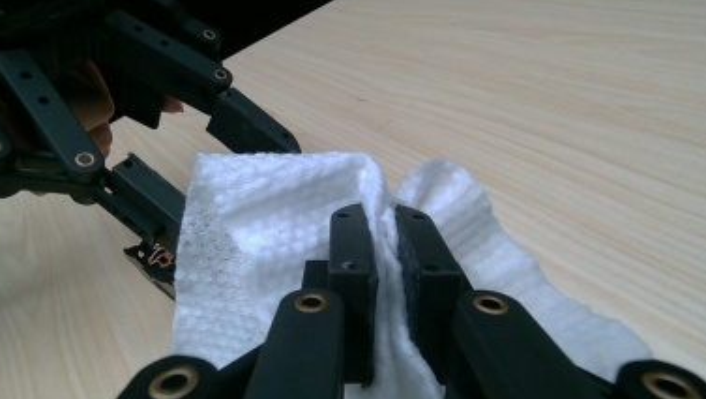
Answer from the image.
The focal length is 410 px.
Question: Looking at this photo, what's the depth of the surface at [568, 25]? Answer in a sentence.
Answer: It's 34.9 centimeters away.

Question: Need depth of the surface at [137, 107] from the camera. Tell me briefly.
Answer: Around 17.8 centimeters.

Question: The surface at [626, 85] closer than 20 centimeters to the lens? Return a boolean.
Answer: false

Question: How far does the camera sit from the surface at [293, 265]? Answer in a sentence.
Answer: That's 11.3 centimeters.

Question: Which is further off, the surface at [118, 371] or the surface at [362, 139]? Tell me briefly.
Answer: The surface at [362, 139], I'd say.

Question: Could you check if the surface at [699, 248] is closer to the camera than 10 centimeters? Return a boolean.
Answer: false

